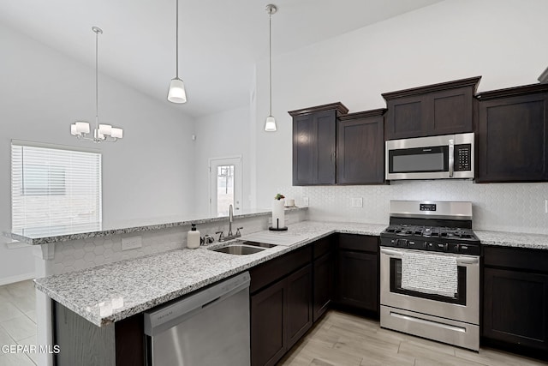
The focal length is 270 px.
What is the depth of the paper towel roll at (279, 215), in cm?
289.6
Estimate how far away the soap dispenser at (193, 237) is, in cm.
207.3
